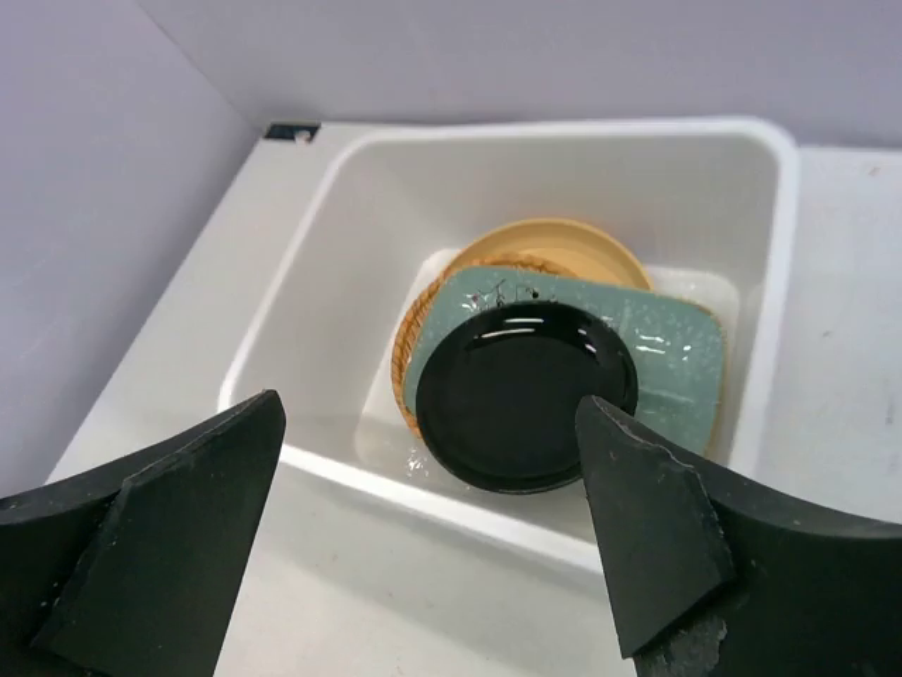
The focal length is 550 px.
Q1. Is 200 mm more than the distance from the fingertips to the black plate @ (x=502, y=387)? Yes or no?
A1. no

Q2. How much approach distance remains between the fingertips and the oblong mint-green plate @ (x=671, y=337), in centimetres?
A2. 15.4 cm

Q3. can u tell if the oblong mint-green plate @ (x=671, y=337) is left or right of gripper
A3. right

